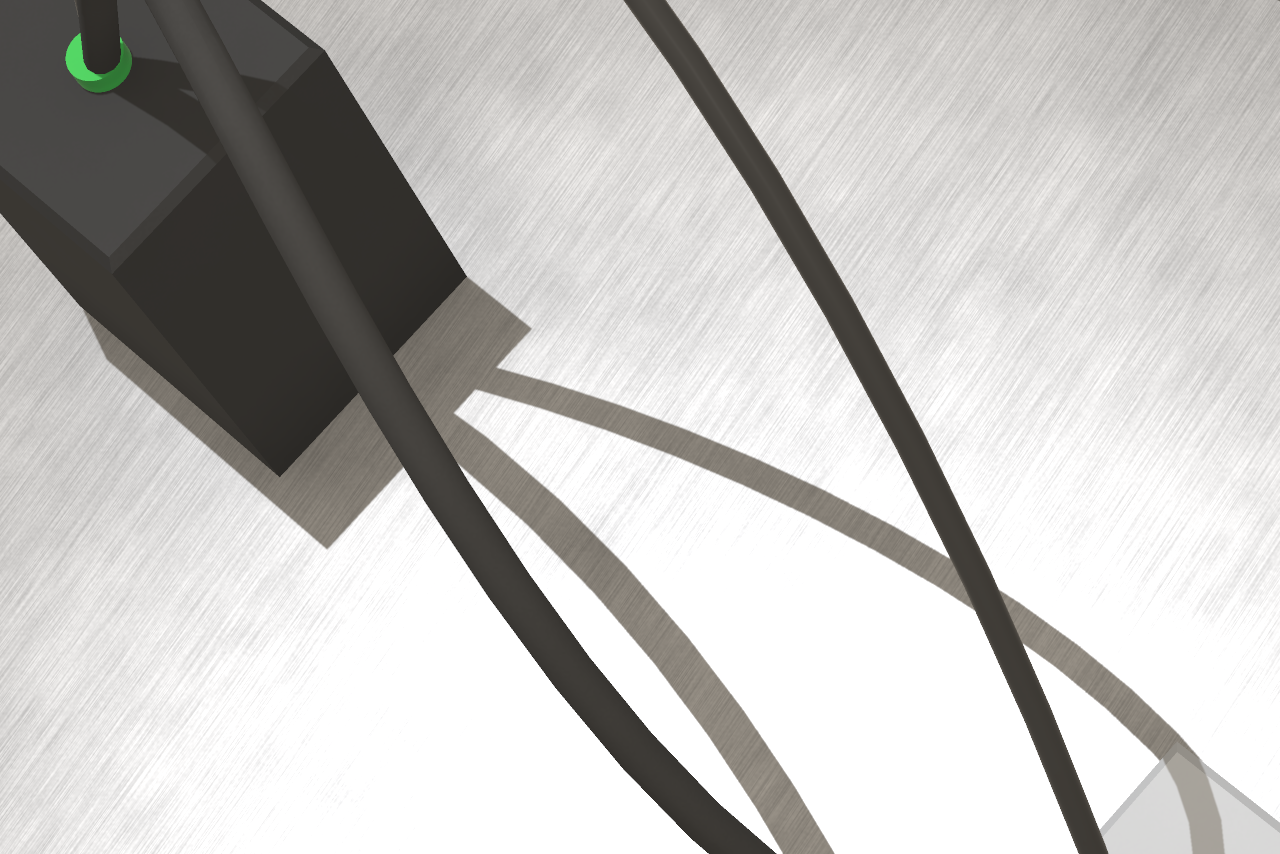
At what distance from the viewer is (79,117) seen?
79.2 centimetres

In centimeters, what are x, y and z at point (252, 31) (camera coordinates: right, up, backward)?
(-7.8, 8.0, -79.1)

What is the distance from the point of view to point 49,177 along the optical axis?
78.8 cm

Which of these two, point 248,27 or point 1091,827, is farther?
point 248,27

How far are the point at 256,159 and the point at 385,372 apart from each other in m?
0.038

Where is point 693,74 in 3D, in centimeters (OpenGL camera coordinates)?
(0.8, 5.5, -60.6)

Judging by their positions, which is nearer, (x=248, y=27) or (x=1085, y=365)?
(x=248, y=27)

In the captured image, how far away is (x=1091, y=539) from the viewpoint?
0.833m

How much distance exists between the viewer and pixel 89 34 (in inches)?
30.12

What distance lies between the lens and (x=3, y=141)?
794 millimetres

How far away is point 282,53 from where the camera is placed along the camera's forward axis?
78.7cm

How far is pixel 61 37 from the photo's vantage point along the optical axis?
2.627ft

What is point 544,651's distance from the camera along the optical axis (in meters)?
0.626

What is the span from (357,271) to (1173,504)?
18.3cm

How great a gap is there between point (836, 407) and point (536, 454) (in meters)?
0.068

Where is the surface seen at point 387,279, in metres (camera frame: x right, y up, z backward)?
(-0.056, 0.032, -0.862)

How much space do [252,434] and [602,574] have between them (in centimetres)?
8.3

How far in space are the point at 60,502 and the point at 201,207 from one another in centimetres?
12.7

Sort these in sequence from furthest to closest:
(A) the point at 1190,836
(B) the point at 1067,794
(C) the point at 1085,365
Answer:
(C) the point at 1085,365, (A) the point at 1190,836, (B) the point at 1067,794

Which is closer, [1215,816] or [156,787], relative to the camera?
[1215,816]

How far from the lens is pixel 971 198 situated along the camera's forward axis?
86.9cm

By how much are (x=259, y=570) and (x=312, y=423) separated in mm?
35

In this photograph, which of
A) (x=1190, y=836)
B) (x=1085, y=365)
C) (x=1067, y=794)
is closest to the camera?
(x=1067, y=794)
